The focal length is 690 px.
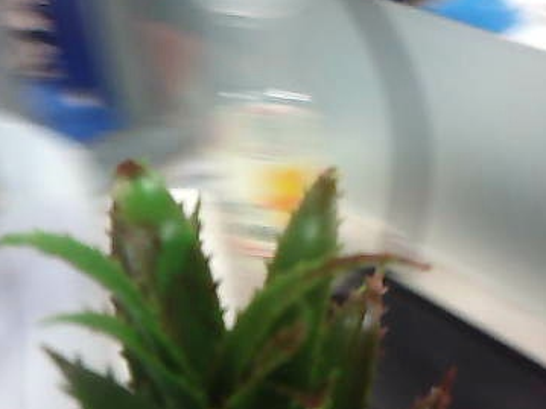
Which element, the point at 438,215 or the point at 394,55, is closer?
the point at 394,55

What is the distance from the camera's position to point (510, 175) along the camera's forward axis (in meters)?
0.40

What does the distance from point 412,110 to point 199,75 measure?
19.7 cm

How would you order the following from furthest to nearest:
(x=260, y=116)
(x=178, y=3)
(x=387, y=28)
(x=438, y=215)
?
(x=178, y=3) > (x=438, y=215) > (x=387, y=28) > (x=260, y=116)

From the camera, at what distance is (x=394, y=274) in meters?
0.45

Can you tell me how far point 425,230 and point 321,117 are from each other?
0.344 ft

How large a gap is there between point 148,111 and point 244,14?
27.1cm

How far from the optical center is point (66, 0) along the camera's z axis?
19.65 inches

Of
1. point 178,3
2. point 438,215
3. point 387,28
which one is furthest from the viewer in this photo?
point 178,3

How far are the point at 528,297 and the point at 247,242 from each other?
181 millimetres

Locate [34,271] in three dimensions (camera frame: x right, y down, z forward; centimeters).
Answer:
(-13.3, 3.7, 38.4)

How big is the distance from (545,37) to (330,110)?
1.044ft

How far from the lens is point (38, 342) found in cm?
35.1

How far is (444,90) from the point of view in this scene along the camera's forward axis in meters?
0.40

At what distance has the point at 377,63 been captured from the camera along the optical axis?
16.64 inches

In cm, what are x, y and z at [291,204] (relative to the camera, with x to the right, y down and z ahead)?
(1.0, 0.0, 38.3)

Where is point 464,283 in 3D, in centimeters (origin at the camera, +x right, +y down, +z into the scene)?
(12.5, 5.2, 45.1)

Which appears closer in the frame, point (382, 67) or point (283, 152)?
point (283, 152)

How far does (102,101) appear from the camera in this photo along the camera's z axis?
1.856 ft

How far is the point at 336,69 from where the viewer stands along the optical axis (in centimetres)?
44.9

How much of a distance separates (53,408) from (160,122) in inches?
12.66

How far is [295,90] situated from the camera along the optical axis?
360 mm

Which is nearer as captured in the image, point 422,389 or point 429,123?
point 422,389
